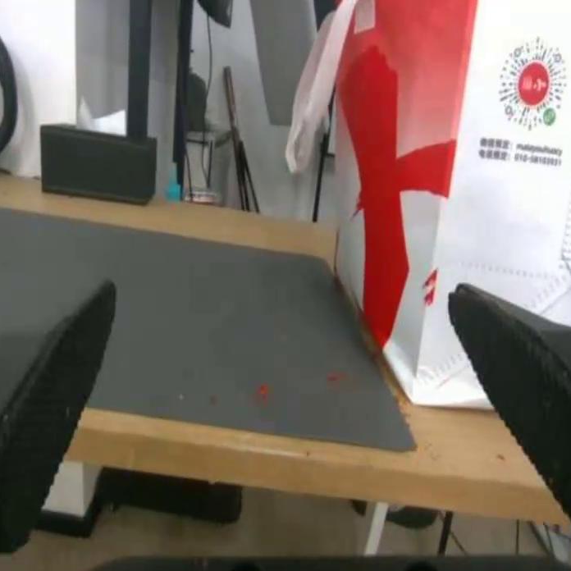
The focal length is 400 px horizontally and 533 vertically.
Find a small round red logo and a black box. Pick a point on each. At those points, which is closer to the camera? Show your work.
Small round red logo: pixel (533, 79), depth ≈ 26.7 cm
Black box: pixel (84, 162), depth ≈ 77.2 cm
Depths: 26.7 < 77.2
Closer: small round red logo
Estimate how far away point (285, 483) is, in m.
0.26
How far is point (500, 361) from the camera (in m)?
0.10
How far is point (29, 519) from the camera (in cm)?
7.5
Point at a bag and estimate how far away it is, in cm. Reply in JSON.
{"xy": [490, 120], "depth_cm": 27.4}
